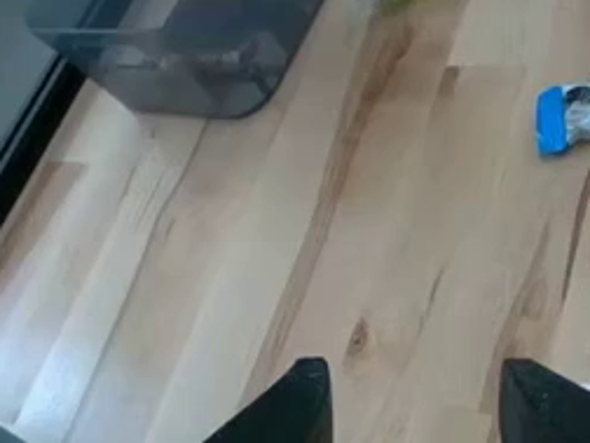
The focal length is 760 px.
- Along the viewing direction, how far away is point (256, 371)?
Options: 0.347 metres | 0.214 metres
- 0.347 metres
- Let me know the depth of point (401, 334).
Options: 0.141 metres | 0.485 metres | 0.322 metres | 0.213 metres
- 0.322 metres
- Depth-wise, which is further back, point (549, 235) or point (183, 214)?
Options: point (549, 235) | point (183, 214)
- point (183, 214)
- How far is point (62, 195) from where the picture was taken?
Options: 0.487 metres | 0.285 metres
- 0.487 metres
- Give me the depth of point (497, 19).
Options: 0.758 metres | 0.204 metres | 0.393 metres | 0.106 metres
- 0.393 metres
